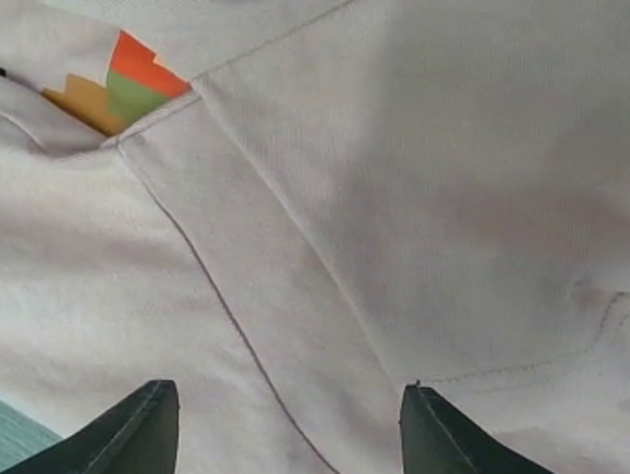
the spot at (511, 386) camera range: 18.8 cm.
Euclidean distance the spot at (100, 137) to the spot at (579, 301): 14.1 cm.
camera range gap the spot at (100, 137) over the spot at (433, 286): 3.1 cm.
distance camera to the spot at (315, 201): 18.9 cm.
